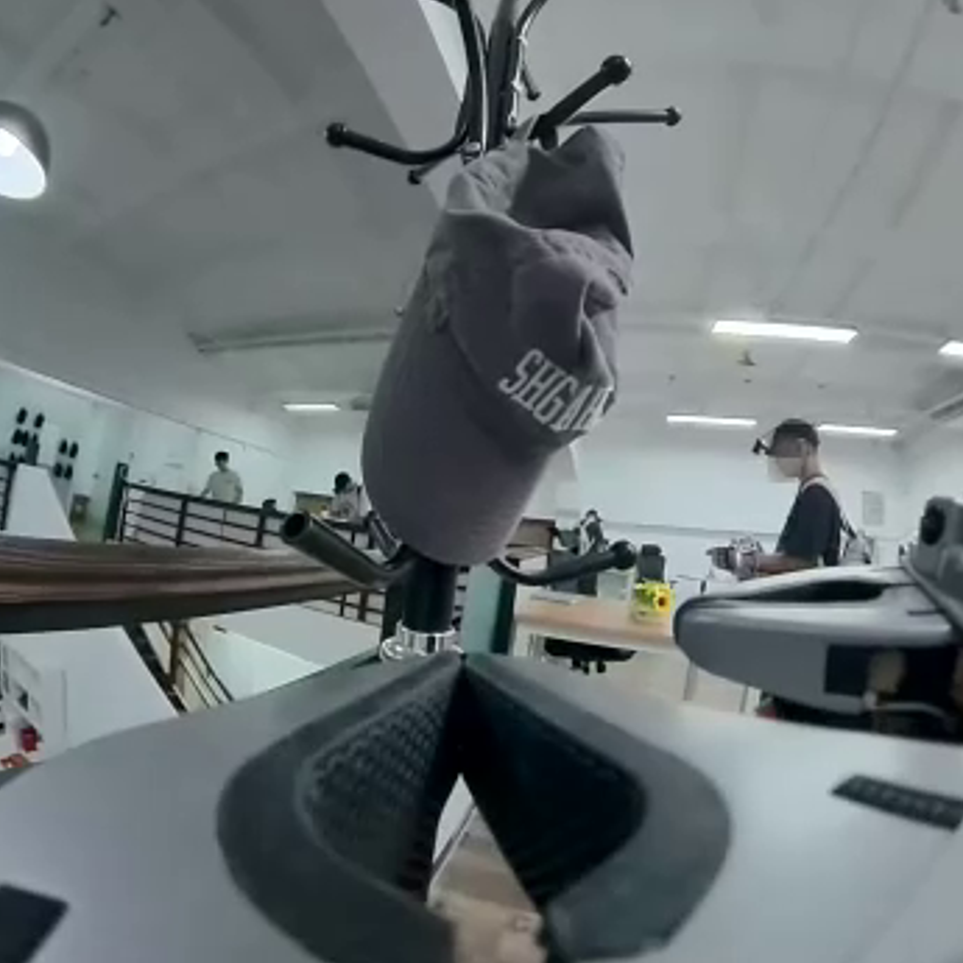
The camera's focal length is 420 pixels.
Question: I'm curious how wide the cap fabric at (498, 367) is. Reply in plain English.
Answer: The real-world width of the cap fabric at (498, 367) is close to 11.1 centimetres.

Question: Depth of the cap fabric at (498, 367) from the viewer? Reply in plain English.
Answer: In this image, the depth of the cap fabric at (498, 367) is roughly 19.1 centimetres.

